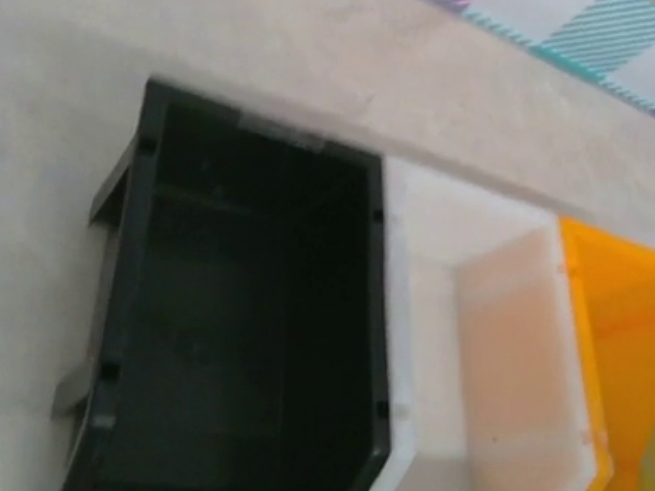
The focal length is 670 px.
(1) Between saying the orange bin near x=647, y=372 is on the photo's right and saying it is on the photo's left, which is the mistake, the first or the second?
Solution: the second
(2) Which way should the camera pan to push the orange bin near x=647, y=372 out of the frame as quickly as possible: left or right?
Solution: left
